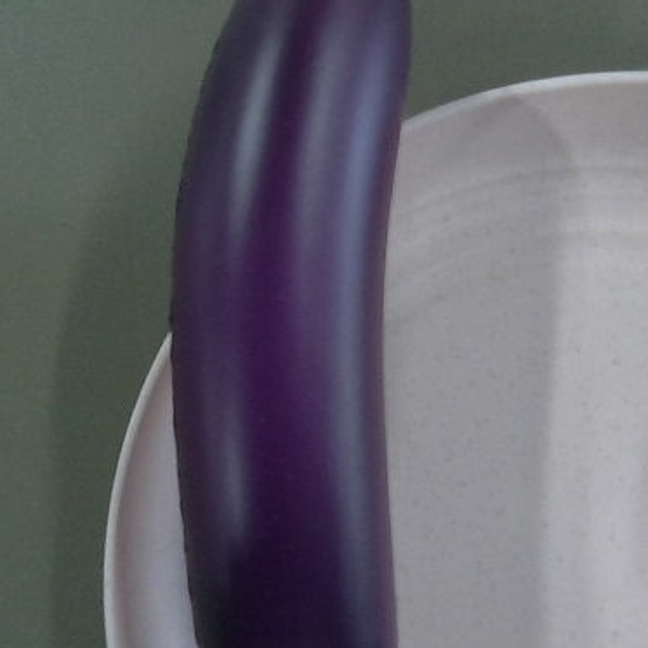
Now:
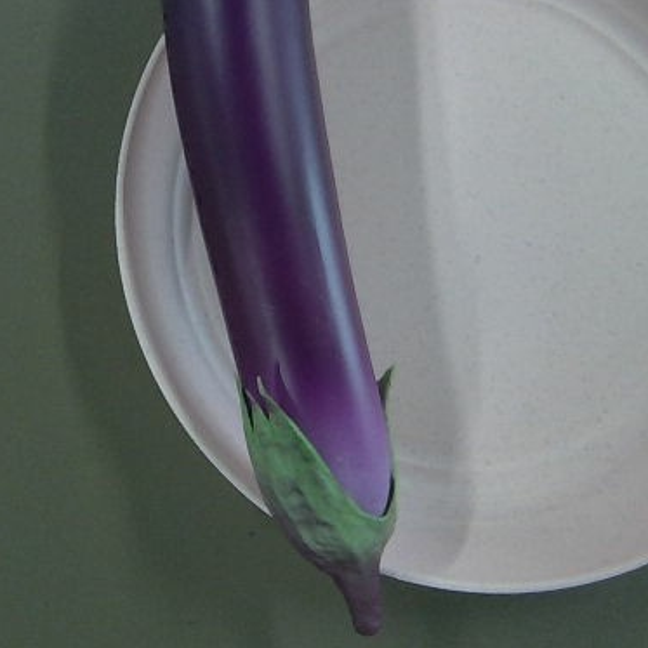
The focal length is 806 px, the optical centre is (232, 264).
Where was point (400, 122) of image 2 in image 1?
[522, 418]
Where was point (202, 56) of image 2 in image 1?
[213, 389]
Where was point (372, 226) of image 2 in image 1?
[465, 562]
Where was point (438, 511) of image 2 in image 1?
out of view
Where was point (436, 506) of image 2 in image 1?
out of view
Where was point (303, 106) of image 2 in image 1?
[353, 482]
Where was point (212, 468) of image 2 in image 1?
out of view
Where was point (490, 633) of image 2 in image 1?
out of view
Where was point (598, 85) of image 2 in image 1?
out of view
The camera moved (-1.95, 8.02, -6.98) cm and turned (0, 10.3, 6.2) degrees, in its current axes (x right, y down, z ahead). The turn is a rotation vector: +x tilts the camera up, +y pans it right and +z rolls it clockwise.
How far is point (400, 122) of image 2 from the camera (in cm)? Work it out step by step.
Same point in image 1: (522, 418)
Lens distortion: small
With the camera's turn undone = (522, 418) rotated by (0, -10.3, -6.2) degrees = (381, 388)
Disparity in y = 388 - 122 = 266 px
Pixels from centre = 388 - 264 = 124 px
Depth = (focal length × move down - pixels from centre × move ahead) / disparity = (806 × 8.02 - 124 × (-6.98)) / 266 = (6464.12 - (-865.52)) / 266 = 7329.64 / 266 = 27.6 cm
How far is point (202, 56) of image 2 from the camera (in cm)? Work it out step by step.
Same point in image 1: (213, 389)
Lens distortion: small
With the camera's turn undone = (213, 389) rotated by (0, -10.3, -6.2) degrees = (80, 401)
Disparity in y = 401 - 56 = 345 px
Pixels from centre = 401 - 264 = 137 px
Depth = (focal length × move down - pixels from centre × move ahead) / disparity = (806 × 8.02 - 137 × (-6.98)) / 345 = (6464.12 - (-956.26)) / 345 = 7420.38 / 345 = 21.5 cm
